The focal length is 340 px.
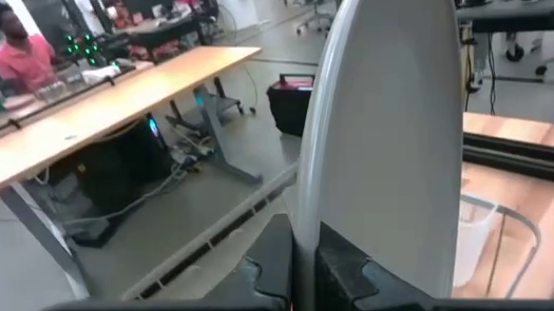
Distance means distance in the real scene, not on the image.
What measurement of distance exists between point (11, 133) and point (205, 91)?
3.688 feet

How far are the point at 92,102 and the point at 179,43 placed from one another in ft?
3.519

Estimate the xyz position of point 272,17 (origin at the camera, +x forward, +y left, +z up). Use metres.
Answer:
(5.323, 0.071, 2.115)

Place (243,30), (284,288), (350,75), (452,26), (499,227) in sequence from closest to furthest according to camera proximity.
(284,288) < (350,75) < (452,26) < (499,227) < (243,30)

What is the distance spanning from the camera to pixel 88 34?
8.258 ft

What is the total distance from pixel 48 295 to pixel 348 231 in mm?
2188

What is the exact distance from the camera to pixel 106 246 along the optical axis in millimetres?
2035

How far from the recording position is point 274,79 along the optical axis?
147.51 inches

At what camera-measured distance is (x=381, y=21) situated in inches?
5.25

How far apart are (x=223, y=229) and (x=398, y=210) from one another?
1.858m

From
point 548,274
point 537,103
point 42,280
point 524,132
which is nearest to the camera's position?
point 548,274

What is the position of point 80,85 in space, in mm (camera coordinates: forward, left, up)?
(2188, 1278, 453)

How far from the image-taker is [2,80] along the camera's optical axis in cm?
229.4

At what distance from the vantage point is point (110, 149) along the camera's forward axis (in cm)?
215.9

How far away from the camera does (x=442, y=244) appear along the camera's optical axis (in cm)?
18.9

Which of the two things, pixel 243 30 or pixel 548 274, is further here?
pixel 243 30

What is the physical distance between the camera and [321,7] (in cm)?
482.0

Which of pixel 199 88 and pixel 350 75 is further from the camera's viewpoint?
pixel 199 88

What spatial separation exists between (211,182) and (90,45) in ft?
4.410

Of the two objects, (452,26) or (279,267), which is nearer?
(279,267)

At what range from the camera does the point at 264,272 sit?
0.067 m

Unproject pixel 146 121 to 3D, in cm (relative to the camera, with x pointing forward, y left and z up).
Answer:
(238.8, 92.4, 23.7)

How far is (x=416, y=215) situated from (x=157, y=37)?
285.1 cm
